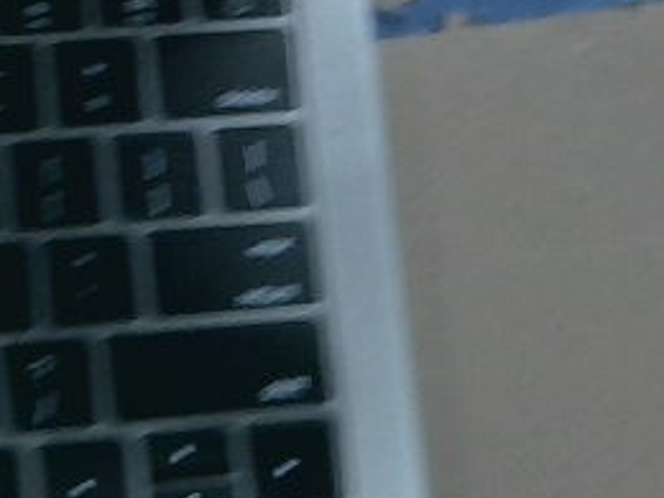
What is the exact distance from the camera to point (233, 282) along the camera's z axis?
21.9 cm

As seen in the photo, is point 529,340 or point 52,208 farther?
point 529,340

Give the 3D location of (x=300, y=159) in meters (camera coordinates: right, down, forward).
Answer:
(-0.006, -0.017, 0.221)

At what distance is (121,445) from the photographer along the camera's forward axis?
21.6 cm

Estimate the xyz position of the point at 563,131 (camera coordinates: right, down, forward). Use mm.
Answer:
(46, -23, 237)

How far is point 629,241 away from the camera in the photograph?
0.239m

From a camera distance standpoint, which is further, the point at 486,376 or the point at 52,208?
the point at 486,376

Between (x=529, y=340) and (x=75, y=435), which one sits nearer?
(x=75, y=435)

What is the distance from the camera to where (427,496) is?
232 mm

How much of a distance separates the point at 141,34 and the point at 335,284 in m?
0.059

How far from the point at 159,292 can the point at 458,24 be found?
7.9cm

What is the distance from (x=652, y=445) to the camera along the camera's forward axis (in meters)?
0.239

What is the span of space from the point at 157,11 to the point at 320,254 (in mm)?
55

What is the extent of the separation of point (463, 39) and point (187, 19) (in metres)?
0.055

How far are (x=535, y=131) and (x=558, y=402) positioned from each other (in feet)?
0.174

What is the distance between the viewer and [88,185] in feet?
0.706

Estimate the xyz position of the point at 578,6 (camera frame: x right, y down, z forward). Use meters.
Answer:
(0.049, -0.049, 0.238)

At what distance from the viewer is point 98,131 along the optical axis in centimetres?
21.6

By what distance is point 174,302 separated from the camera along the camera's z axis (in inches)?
8.56

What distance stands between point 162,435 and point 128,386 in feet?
0.035

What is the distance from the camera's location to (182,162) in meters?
0.218
